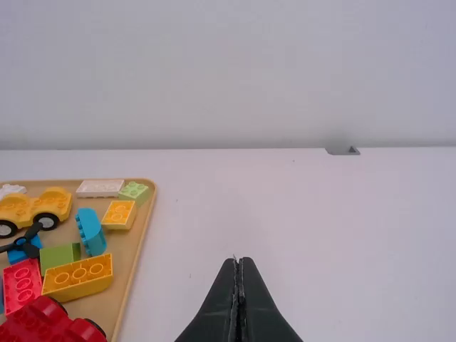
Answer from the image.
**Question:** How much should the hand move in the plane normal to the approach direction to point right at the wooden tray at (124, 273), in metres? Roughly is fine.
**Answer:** 0.12 metres left, 0.16 metres down

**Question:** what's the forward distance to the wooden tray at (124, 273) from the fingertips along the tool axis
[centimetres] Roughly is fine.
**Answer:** 16 centimetres

